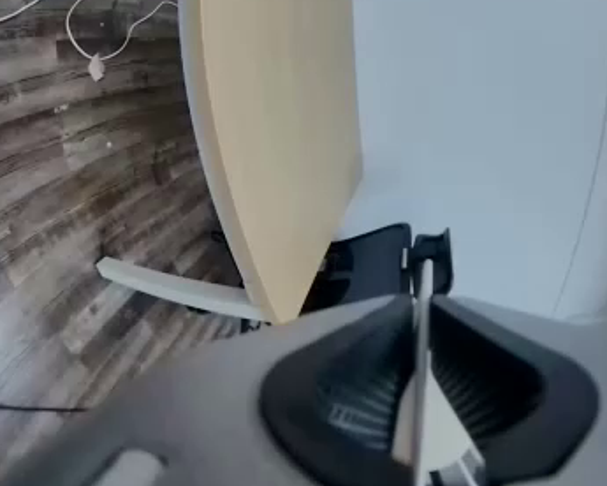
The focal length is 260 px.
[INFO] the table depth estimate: 52.3 centimeters
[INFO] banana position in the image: Not in frame
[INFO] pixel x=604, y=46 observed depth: 48.3 centimeters
